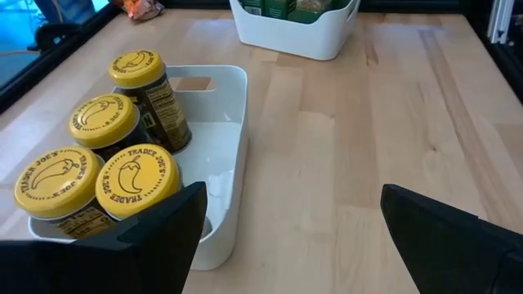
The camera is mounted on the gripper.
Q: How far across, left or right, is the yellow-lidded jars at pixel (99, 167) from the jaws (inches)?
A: left: 4.6 inches
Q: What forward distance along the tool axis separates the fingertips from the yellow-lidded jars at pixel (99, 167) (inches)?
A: 2.3 inches
